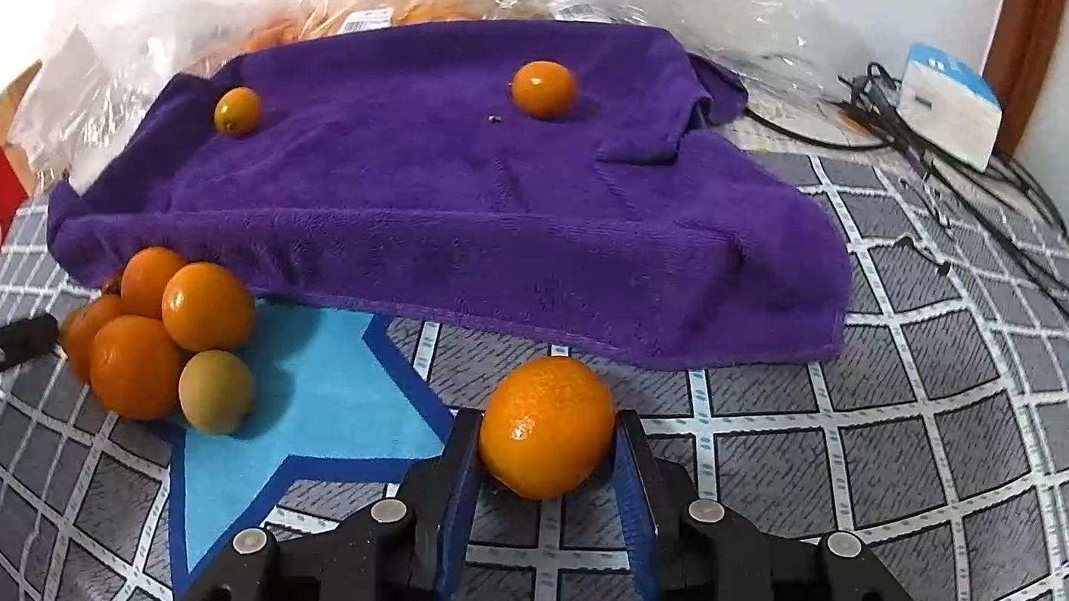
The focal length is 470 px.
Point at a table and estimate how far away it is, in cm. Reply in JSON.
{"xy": [915, 471], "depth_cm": 10.5}
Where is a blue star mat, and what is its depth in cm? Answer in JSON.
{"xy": [312, 388], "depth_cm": 13.5}
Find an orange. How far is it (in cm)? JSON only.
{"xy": [546, 427], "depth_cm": 9.8}
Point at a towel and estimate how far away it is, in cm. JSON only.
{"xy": [448, 214], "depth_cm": 12.9}
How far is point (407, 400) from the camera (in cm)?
13.3
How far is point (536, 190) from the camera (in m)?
0.187
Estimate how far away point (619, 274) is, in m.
0.127
